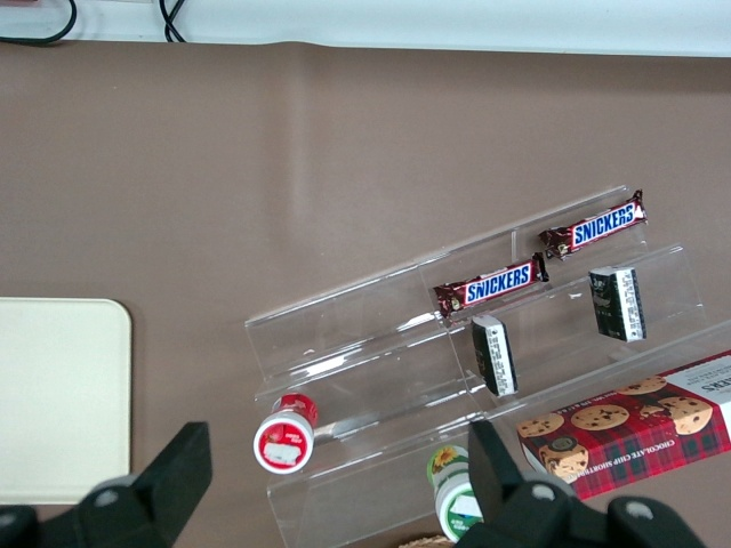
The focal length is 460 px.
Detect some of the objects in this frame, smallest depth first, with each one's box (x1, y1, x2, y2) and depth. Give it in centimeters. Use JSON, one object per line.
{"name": "white bottle red lid", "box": [254, 394, 318, 474], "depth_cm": 40.3}
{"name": "chocolate bar", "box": [472, 315, 517, 397], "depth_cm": 43.4}
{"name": "chocolate bar", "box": [589, 267, 646, 341], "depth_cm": 44.4}
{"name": "chocolate bar", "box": [433, 252, 549, 317], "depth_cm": 49.5}
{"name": "chocolate bar", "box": [539, 190, 648, 260], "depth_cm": 52.4}
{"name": "clear plastic tray", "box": [246, 186, 646, 381], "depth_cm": 58.1}

